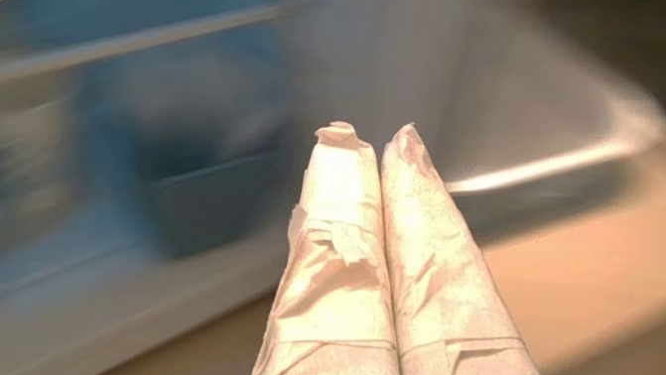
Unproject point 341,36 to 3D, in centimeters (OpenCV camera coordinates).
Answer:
(0.5, -8.5, 36.6)

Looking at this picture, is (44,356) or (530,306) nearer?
(44,356)

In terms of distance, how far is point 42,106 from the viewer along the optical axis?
1.255ft

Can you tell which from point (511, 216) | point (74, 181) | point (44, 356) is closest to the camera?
point (44, 356)

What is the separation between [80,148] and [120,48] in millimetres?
132

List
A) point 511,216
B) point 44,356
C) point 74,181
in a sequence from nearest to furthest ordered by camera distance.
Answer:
point 44,356
point 74,181
point 511,216

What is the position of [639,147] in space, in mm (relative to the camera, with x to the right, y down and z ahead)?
(279, -36, 592)

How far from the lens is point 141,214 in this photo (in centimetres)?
40.6

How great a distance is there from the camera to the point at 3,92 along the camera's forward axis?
0.364 meters

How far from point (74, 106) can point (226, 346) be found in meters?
0.186

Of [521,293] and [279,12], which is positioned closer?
[279,12]

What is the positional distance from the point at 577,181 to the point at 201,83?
0.350 meters

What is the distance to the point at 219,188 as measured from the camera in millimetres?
382

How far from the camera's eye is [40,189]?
0.416m

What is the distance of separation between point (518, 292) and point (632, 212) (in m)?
0.170

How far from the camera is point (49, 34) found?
14.46 inches

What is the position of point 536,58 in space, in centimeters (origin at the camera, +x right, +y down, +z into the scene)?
(23.5, -15.0, 75.6)

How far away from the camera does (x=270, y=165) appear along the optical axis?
0.396 m

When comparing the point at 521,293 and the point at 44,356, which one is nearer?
the point at 44,356

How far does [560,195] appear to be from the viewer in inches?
22.16

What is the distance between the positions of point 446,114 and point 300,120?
10.7 cm

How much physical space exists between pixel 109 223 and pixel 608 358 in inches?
14.44

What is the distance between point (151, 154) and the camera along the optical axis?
37.7 cm
